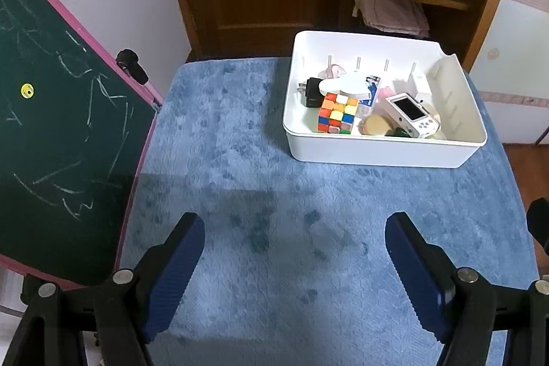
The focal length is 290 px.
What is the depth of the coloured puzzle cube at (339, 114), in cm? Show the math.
True size ≈ 5.3 cm
Edge pixels: (319, 110), (354, 118)
Size in the image = √((354 - 319)² + (118 - 110)²) = 36 px
Distance = focal length · true size / size in the image = 290 · 5.3 / 36 = 42.7 cm
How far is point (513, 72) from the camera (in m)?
0.826
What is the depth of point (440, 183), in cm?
41.0
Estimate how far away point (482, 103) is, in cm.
50.4
